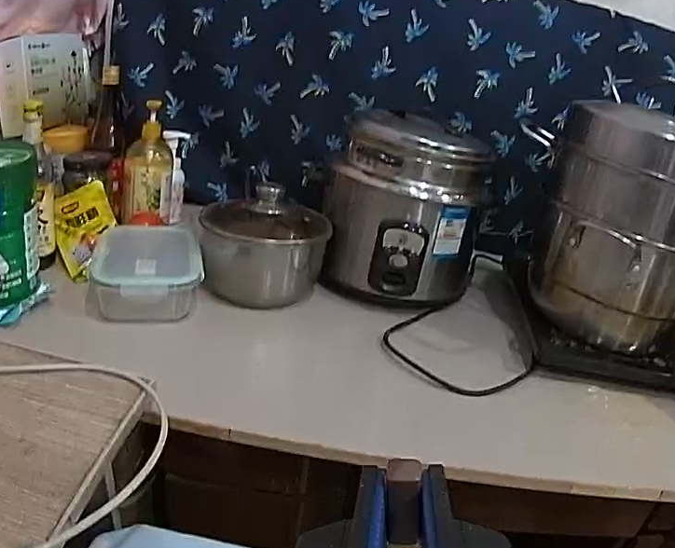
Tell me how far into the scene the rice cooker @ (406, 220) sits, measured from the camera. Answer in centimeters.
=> about 77.1 cm
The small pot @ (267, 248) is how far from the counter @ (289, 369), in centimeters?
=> about 17.2 cm
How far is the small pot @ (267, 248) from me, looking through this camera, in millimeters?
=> about 746 mm
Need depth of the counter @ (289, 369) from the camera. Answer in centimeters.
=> about 65.9 cm
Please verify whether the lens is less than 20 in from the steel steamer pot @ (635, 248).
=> no
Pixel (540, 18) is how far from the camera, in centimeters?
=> about 89.0 cm
